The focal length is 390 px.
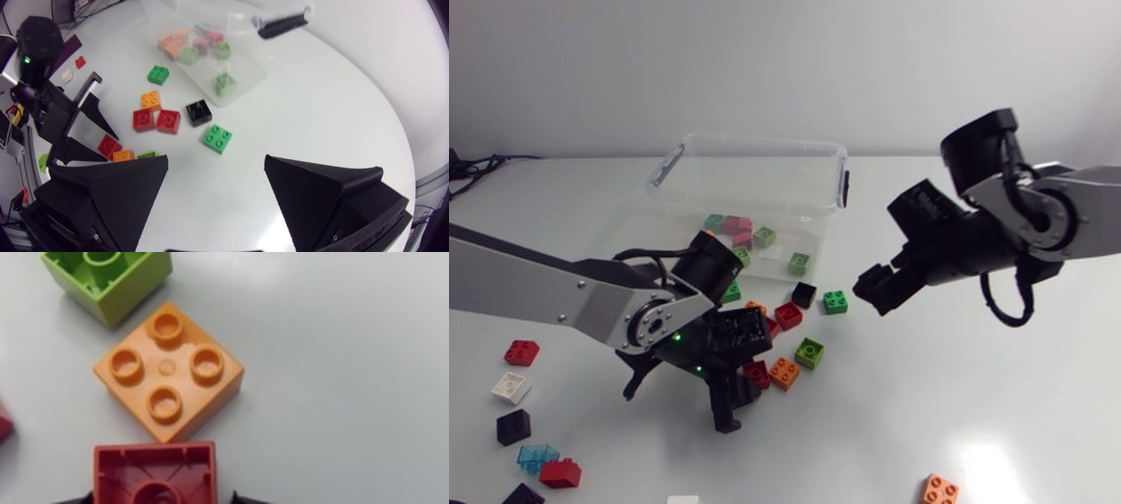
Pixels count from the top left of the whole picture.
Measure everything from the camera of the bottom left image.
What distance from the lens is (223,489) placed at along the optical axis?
11.6 centimetres

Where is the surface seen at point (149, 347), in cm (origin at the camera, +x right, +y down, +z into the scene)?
(-2.2, -0.9, 11.2)

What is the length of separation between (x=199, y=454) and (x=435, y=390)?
0.301 ft

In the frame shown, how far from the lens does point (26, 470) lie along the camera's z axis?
0.377 feet

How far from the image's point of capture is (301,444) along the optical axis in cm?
12.2

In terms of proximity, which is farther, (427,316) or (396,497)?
(427,316)

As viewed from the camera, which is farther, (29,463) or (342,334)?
(342,334)

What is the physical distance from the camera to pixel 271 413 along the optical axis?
12.5 cm

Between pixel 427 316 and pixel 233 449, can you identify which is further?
pixel 427 316

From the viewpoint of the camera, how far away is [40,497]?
0.11 m

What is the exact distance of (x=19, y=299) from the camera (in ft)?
0.45

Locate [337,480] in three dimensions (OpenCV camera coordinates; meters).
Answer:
(0.037, 0.032, 0.119)

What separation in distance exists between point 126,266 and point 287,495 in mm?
92

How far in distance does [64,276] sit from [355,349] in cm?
10.2

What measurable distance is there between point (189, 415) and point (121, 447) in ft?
0.07

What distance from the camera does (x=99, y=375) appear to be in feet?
0.35

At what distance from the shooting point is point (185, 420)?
0.345ft
